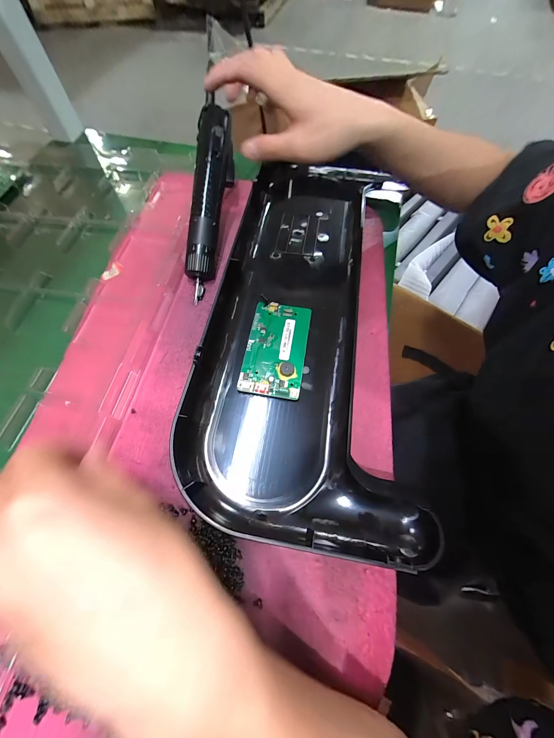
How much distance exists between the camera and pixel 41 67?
16.03 inches

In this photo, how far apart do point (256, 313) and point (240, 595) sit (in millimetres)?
250

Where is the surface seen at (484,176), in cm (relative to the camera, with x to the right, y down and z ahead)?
(24.1, -22.5, 33.0)

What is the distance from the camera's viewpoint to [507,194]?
293 millimetres

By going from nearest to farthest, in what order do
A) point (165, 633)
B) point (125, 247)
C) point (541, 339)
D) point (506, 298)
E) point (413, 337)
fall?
point (165, 633), point (541, 339), point (506, 298), point (125, 247), point (413, 337)

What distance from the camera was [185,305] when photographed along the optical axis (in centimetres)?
32.1

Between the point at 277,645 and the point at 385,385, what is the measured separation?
0.223 metres

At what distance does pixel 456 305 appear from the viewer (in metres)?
0.685

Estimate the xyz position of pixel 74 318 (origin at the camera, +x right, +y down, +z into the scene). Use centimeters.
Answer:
(-22.3, -5.6, 30.2)

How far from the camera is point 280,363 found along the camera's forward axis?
28.0 centimetres

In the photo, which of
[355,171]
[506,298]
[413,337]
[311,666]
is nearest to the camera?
[311,666]

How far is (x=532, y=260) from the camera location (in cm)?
28.7

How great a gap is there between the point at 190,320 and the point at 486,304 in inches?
27.86

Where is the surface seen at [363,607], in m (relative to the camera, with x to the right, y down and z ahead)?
(0.063, 0.174, 0.202)

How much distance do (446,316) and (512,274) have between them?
332 mm

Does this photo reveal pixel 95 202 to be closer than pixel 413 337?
Yes

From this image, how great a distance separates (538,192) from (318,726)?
418mm

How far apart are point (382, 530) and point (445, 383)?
11.46 inches

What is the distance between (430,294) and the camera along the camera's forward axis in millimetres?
711

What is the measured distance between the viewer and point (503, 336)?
0.289 meters

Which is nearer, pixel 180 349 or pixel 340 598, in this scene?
pixel 340 598

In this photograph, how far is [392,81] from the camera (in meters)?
0.941

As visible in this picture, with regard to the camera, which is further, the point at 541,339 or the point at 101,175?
the point at 101,175
